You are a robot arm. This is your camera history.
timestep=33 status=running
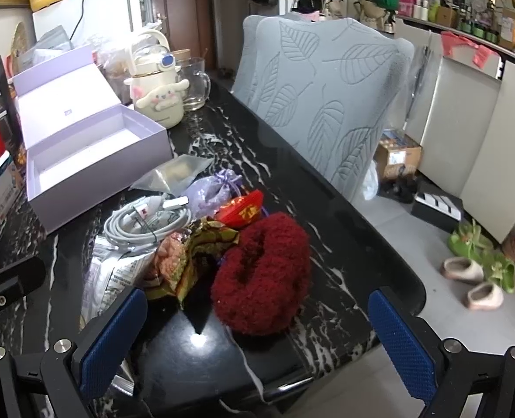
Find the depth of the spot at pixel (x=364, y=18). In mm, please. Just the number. 1809
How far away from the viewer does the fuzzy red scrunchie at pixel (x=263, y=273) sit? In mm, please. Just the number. 186
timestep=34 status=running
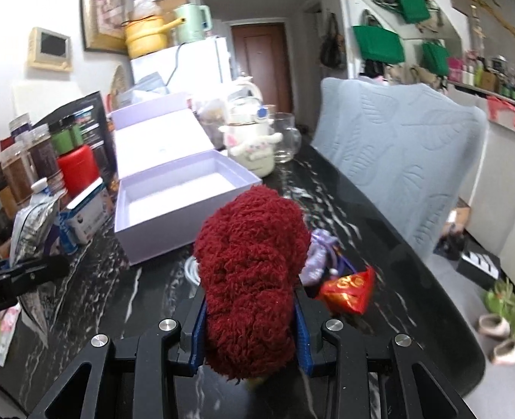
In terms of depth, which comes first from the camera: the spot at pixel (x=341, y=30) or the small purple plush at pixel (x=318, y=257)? small purple plush at pixel (x=318, y=257)
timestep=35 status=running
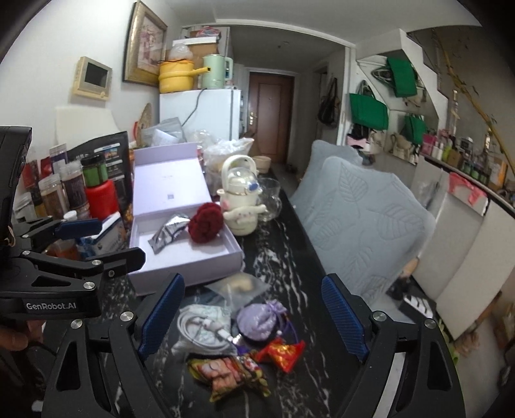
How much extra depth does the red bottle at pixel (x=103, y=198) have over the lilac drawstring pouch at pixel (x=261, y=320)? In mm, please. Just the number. 131
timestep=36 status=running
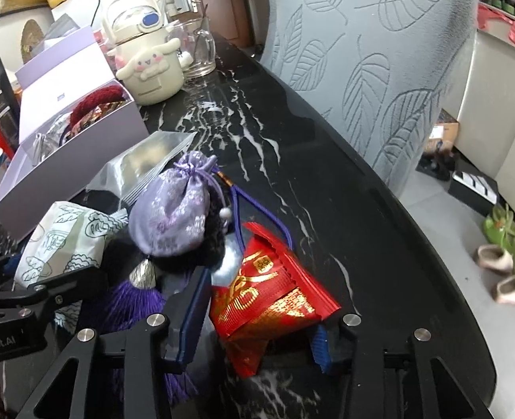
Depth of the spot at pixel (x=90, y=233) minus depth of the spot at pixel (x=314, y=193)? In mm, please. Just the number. -36
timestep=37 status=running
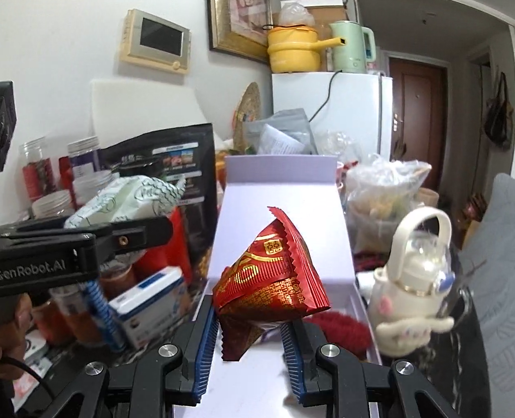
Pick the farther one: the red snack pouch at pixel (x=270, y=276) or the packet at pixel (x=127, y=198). packet
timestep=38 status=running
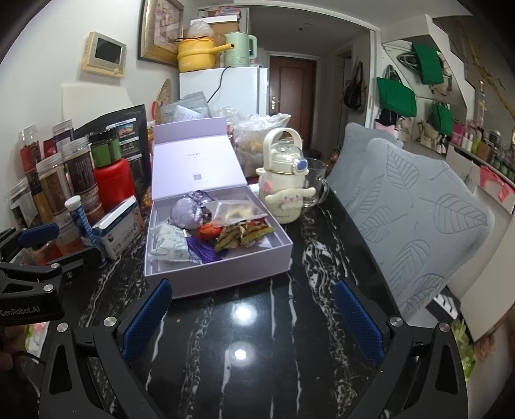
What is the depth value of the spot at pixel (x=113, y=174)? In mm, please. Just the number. 335
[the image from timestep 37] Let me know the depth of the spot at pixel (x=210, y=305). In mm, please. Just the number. 97
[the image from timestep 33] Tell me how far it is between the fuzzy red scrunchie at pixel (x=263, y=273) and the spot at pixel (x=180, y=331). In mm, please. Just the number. 89
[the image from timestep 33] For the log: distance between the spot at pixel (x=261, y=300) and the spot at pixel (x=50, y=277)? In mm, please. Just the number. 246
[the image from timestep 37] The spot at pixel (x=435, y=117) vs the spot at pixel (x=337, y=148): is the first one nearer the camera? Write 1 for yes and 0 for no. 0
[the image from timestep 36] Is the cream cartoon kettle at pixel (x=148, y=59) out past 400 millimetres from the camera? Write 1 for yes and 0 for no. 0
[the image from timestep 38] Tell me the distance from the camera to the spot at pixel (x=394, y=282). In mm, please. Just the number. 338
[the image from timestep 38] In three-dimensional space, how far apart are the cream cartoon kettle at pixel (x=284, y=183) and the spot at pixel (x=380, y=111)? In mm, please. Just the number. 1853
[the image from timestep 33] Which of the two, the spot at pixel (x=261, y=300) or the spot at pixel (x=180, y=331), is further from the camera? spot at pixel (x=180, y=331)
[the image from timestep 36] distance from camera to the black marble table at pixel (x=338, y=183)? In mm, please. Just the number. 174
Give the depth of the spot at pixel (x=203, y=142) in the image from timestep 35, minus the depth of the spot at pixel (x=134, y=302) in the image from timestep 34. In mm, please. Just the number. 644
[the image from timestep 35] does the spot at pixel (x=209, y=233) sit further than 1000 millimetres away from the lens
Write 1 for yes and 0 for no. 0
